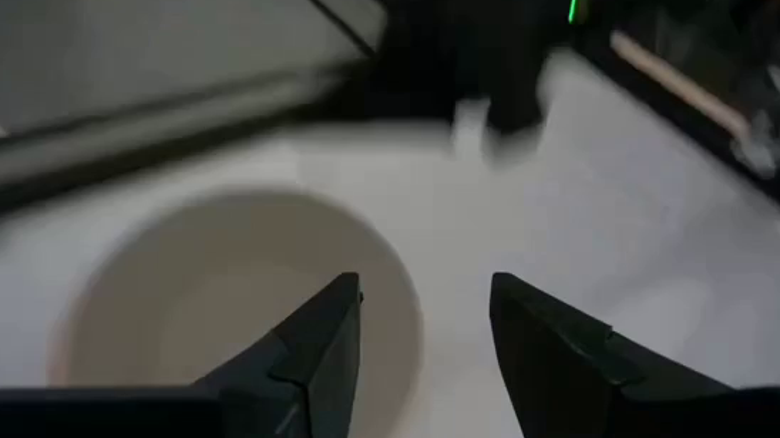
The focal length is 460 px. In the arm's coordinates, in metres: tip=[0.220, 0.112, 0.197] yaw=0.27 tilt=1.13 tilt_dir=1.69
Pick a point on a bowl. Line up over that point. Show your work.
Bowl: pixel (217, 310)
Where the gripper would land: below the picture
Offset right in the picture ≈ -0.064 m
Offset up in the picture ≈ 0.082 m
Picture right, in the arm's axes = (cos(yaw), sin(yaw)) = (cos(0.27), sin(0.27)) = (0.964, 0.267)
Picture up, in the arm's axes = (-sin(yaw), cos(yaw)) = (-0.267, 0.964)
Move = offset right × picture right + offset up × picture up = -0.064 × (0.964, 0.267) + 0.082 × (-0.267, 0.964) = (-0.084, 0.062) m
New position = tip + move = (0.220, 0.112) + (-0.084, 0.062) = (0.136, 0.174) m
Length of the move = √((-0.084)² + 0.062²) = 0.104 m
Lined up before the move (within 0.02 m)? 0.104 ≥ 0.02, so no
